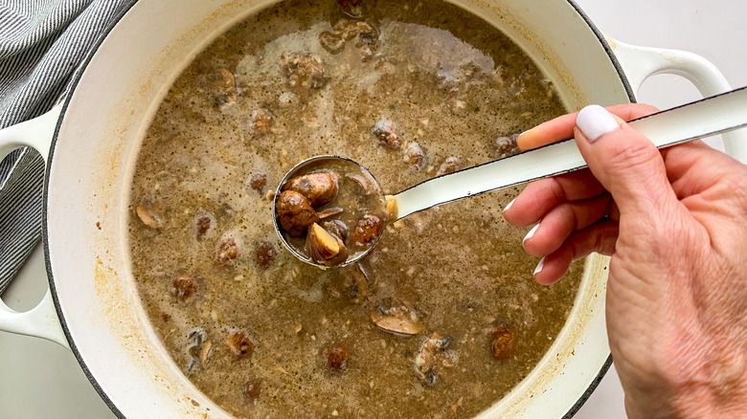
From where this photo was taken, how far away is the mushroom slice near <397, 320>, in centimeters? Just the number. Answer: 40.1
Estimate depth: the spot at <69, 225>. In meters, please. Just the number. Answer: 0.408
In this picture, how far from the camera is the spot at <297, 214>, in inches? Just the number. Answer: 14.3
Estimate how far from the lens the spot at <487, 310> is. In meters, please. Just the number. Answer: 0.405
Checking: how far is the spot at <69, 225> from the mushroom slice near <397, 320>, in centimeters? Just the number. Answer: 18.3
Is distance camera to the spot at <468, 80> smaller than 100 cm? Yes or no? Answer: yes
